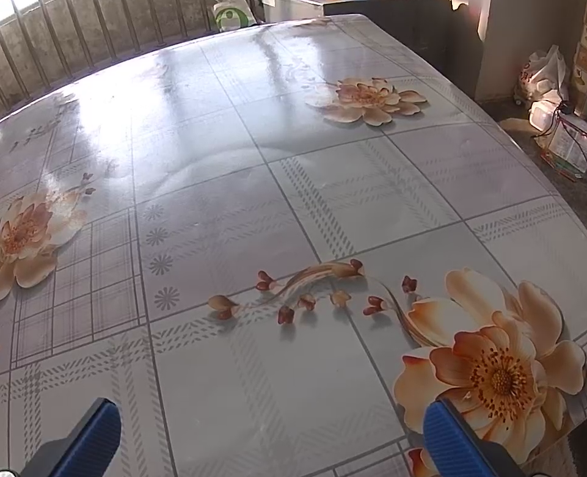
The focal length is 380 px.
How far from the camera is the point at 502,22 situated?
41.84 inches

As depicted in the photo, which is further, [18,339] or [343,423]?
[18,339]

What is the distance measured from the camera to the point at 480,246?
20.7 centimetres

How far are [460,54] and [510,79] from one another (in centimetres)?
24.0

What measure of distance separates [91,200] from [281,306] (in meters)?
0.176

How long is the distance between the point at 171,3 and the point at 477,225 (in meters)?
2.292

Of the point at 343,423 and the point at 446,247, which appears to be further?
the point at 446,247

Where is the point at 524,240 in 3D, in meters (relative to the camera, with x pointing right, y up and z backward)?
(0.148, 0.004, -0.210)

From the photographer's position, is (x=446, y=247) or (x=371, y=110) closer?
(x=446, y=247)

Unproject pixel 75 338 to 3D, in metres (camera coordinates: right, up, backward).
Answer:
(-0.121, -0.052, -0.178)

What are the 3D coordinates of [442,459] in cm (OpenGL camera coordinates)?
(4.2, -5.8, -8.4)

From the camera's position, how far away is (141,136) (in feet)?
1.019

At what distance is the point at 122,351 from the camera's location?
0.172m

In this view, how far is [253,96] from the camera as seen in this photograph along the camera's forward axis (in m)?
0.341

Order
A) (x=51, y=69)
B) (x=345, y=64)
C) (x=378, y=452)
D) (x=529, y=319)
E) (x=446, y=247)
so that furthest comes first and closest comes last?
1. (x=51, y=69)
2. (x=345, y=64)
3. (x=446, y=247)
4. (x=529, y=319)
5. (x=378, y=452)

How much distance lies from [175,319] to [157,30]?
230.3 cm

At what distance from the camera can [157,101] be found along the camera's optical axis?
357 millimetres

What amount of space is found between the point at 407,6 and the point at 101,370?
127.2 centimetres

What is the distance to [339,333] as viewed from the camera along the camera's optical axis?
17.4 centimetres

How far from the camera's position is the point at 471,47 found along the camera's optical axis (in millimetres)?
1183

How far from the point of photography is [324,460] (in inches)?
5.23

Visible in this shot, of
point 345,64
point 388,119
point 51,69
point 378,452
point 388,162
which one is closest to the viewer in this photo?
point 378,452

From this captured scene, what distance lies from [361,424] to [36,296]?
8.20 inches
